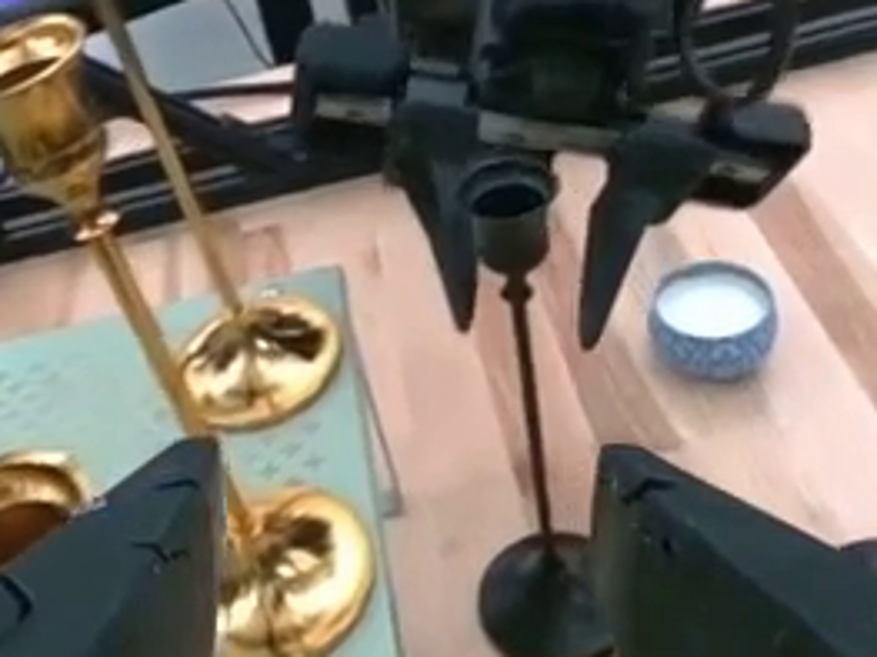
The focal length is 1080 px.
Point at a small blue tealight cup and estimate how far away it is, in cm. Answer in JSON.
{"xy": [711, 311], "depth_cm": 54.2}
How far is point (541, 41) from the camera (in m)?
0.39
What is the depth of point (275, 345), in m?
0.40
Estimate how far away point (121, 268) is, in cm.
25.1
